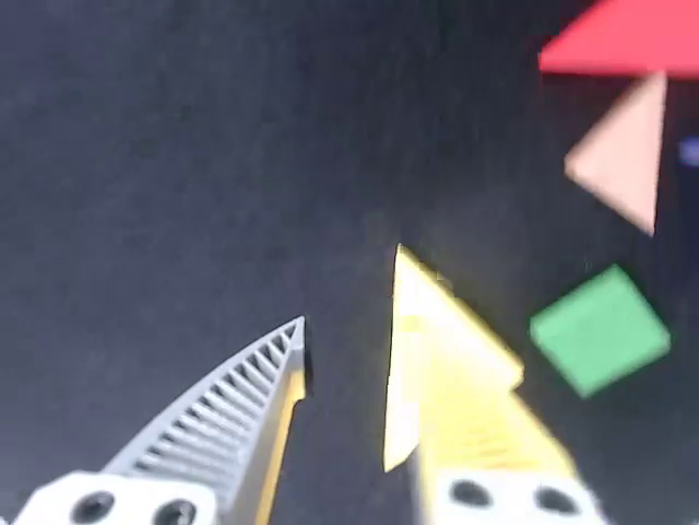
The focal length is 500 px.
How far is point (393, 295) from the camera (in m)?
0.17
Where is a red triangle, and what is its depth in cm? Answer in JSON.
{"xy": [623, 38], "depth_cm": 13.8}
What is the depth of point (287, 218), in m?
0.16
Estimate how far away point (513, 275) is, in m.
0.17
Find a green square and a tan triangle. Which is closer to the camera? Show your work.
Green square: pixel (597, 328), depth ≈ 17.8 cm
Tan triangle: pixel (625, 158), depth ≈ 15.3 cm
Depths: 15.3 < 17.8
Answer: tan triangle
